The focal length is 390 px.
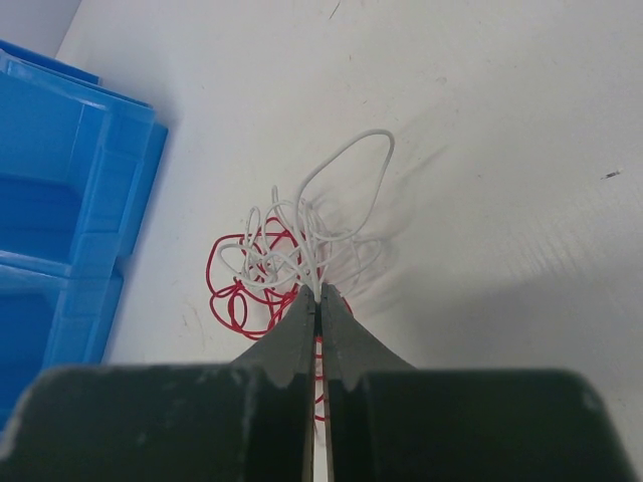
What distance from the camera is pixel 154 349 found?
33.6cm

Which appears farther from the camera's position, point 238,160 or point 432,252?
point 238,160

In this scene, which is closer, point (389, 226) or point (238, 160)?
point (389, 226)

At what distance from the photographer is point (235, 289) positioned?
0.27 meters

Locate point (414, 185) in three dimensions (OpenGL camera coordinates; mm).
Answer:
(45, 30, -193)

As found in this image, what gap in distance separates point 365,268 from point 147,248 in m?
0.23

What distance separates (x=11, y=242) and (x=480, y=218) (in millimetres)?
352

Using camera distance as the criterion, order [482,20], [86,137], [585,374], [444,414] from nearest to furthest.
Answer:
[444,414] < [585,374] < [482,20] < [86,137]

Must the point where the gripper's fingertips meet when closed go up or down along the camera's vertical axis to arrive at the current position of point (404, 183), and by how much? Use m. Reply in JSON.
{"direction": "up", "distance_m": 0.049}

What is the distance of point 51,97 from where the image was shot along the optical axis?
1.442ft

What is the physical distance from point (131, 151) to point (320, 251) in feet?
0.63

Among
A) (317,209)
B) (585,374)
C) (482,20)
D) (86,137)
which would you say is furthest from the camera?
(86,137)

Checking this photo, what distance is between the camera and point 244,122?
279mm

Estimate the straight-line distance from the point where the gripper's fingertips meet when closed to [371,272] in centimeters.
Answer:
6.2

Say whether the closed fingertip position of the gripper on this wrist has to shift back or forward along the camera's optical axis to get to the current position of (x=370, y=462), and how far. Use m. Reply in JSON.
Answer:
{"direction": "back", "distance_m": 0.117}

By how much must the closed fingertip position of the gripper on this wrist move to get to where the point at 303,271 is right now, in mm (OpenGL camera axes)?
(-8, 5, -50)

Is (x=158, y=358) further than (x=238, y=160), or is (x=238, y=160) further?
(x=158, y=358)

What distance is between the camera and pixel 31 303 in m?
0.49

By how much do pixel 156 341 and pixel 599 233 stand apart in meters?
0.32

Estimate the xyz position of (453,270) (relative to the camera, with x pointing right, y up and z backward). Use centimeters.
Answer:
(5.9, -1.1, -17.8)

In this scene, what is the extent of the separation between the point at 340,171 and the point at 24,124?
0.41 m

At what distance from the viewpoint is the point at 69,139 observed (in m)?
0.47

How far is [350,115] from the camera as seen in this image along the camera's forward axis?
0.22 metres

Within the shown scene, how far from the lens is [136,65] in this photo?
396 mm

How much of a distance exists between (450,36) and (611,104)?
78mm

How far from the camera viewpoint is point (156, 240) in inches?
13.62

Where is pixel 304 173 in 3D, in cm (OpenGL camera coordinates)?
(-1.1, 4.5, -23.9)
